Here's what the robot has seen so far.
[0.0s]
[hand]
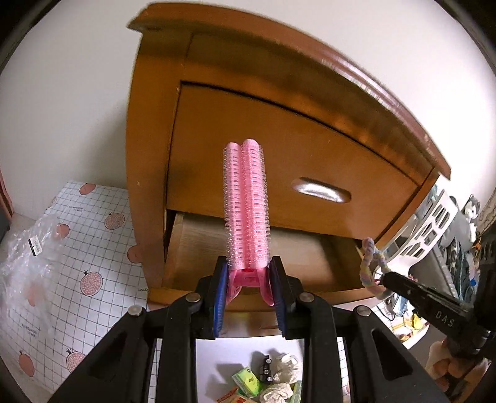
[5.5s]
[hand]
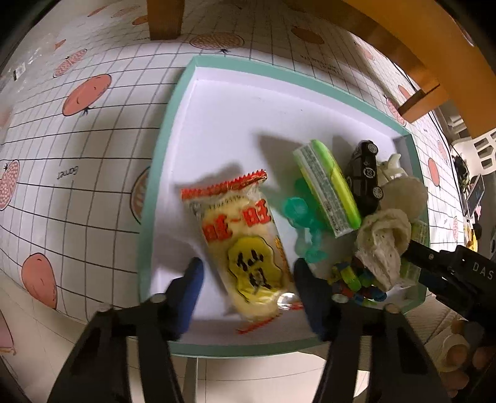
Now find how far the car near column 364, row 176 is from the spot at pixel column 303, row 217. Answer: 2.7in.
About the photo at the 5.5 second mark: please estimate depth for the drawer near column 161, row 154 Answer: 4.8in.
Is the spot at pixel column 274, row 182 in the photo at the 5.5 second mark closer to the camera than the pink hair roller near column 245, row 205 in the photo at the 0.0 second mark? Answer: Nope.
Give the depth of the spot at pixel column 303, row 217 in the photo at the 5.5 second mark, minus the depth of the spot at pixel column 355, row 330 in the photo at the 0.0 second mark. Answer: 3.1in.
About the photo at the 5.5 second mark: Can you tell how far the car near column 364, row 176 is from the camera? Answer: 5.5in.
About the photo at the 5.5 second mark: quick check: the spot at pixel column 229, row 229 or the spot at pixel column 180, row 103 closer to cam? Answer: The spot at pixel column 229, row 229.
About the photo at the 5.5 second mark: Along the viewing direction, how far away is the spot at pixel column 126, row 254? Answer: 4.7in.
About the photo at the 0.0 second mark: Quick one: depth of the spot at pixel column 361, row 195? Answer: 9.0in.
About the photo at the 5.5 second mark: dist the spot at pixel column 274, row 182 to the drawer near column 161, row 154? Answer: 3.6in.
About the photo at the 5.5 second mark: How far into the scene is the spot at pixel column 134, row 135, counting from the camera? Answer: 5.3in.
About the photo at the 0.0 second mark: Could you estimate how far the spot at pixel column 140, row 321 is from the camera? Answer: 2.5in.
